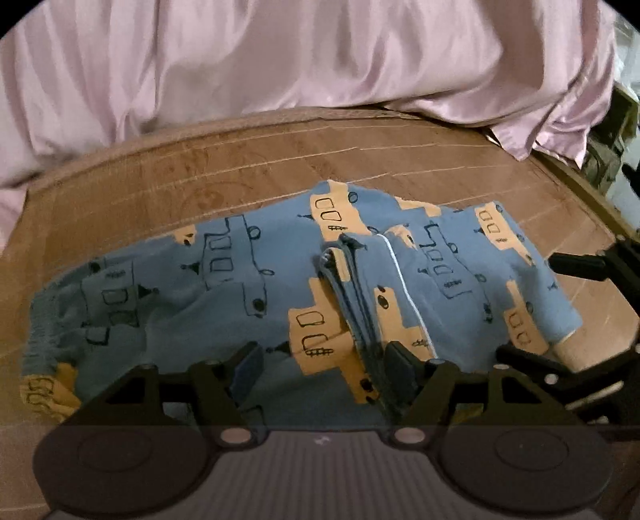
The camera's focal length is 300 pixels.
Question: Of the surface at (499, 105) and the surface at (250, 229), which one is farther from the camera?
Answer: the surface at (499, 105)

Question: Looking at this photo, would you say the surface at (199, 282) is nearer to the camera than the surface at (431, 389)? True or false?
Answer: false

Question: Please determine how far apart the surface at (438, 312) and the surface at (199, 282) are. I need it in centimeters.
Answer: approx. 15.4 cm

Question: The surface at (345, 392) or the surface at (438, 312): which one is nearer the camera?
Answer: the surface at (345, 392)

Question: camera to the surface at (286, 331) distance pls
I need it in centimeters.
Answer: approx. 16.9 cm

